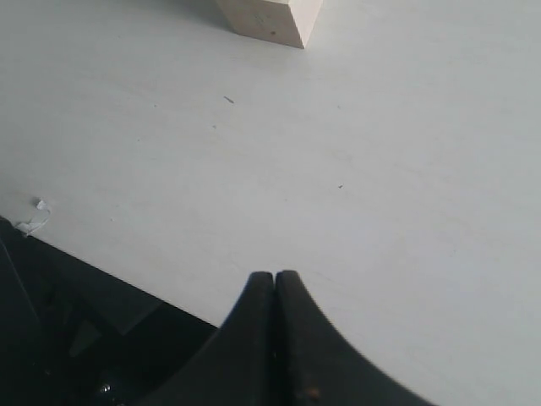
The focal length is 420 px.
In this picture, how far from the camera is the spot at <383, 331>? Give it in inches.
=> 14.2 inches from the camera.
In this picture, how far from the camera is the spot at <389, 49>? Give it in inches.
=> 15.8 inches from the camera.
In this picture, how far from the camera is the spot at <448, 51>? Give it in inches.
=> 15.2 inches from the camera.
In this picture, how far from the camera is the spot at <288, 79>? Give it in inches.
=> 16.7 inches from the camera.
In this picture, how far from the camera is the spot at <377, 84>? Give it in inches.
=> 15.7 inches from the camera.
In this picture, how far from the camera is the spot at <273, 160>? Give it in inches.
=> 16.3 inches from the camera.
